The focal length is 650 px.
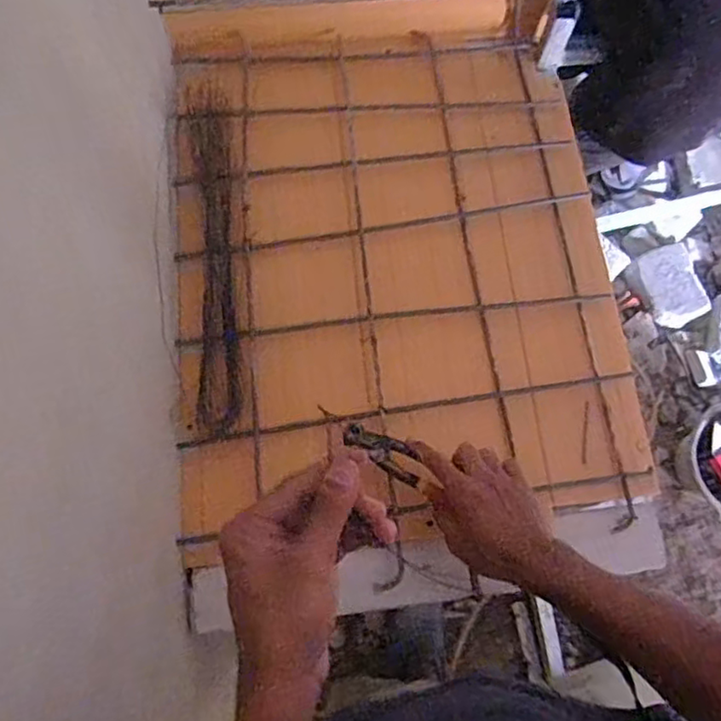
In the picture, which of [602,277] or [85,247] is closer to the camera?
[85,247]

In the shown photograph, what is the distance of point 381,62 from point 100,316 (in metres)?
0.564

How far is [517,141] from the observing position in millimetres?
876

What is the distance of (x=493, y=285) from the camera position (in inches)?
31.96

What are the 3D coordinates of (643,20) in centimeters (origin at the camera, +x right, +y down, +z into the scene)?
(38.7, -46.4, 85.8)

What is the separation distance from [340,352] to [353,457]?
0.368 metres

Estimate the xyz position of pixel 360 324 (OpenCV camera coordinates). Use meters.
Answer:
(0.001, -0.044, 0.780)

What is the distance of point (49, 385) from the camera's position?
18.26 inches

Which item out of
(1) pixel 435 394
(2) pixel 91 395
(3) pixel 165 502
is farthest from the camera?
(1) pixel 435 394

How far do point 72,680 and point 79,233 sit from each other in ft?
1.083

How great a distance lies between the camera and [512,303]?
800 mm

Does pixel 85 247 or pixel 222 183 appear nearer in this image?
pixel 85 247

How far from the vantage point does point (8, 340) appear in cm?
41.0

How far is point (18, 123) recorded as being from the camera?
17.66 inches

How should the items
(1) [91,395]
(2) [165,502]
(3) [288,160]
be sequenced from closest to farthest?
1. (1) [91,395]
2. (2) [165,502]
3. (3) [288,160]

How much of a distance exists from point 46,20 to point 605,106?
78.8 cm

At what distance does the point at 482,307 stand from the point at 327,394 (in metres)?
0.220

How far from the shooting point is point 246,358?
0.761 meters

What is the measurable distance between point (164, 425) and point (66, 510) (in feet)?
0.766

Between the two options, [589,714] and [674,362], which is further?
[674,362]

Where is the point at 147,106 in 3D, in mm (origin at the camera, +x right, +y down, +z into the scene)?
(-245, -293, 751)

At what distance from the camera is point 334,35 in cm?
93.1

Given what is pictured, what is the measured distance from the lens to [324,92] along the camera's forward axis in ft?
2.873
